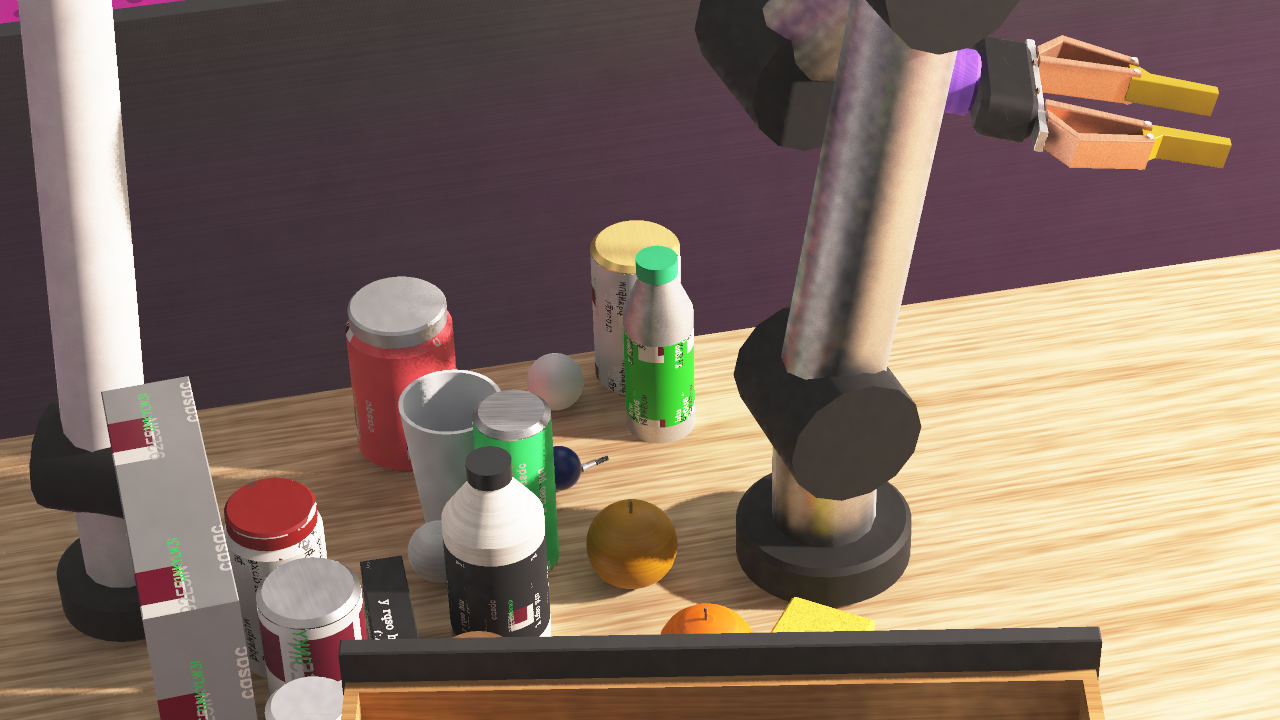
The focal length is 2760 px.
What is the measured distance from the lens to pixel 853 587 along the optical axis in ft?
6.135

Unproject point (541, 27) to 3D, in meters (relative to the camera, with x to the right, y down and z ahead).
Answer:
(-0.079, -0.267, 2.213)

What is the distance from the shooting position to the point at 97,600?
185.5 centimetres

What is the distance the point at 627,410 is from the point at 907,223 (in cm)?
36.6

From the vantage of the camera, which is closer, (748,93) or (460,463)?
(748,93)

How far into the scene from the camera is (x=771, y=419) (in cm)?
182.0

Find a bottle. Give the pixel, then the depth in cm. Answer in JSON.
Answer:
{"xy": [659, 350], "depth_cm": 197.5}

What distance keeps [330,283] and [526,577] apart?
584mm

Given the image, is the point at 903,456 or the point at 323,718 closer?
the point at 323,718

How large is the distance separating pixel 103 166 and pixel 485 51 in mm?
564

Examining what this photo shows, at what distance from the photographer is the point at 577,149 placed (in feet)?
7.515

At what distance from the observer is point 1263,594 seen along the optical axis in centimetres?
188.2

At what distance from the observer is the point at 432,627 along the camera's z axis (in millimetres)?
1876

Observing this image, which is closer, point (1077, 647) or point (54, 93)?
point (1077, 647)

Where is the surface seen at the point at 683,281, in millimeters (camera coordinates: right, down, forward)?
(38, -68, 2396)

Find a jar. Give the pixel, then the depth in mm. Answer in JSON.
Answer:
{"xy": [393, 357], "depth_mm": 1938}

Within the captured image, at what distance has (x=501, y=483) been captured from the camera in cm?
177.4

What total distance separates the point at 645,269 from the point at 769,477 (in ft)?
0.560

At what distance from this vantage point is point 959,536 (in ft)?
6.355
